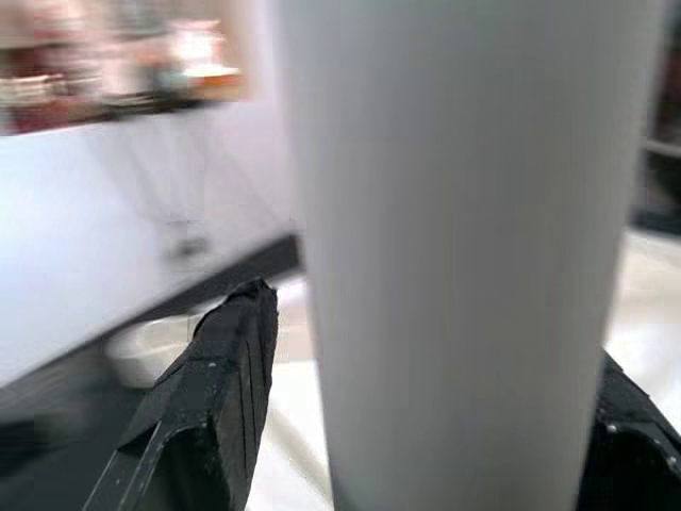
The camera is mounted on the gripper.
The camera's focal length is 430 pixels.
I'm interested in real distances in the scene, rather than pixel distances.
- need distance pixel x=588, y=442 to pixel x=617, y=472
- 5 mm
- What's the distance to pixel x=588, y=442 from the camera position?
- 60 mm
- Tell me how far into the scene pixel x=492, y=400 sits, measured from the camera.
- 53 mm
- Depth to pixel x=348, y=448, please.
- 64 mm
